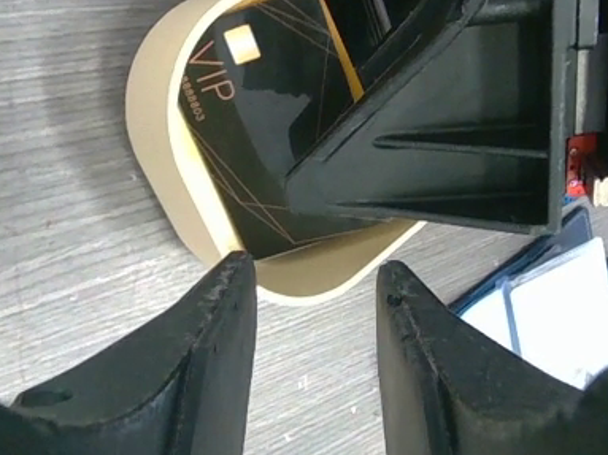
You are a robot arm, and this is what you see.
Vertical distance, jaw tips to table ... 3.8 in
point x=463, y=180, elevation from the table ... 3.1 in
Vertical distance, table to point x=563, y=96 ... 4.4 in
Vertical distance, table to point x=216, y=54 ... 0.9 in
